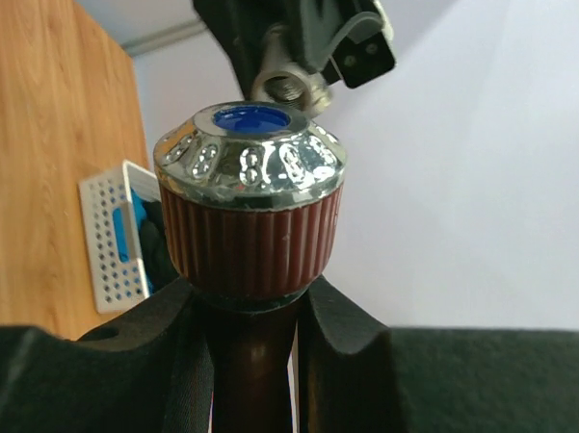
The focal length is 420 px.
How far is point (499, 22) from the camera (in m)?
0.83
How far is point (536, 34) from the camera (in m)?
0.81
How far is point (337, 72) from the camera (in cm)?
32.1
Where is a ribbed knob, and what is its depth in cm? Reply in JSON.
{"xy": [250, 164], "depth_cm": 7.3}
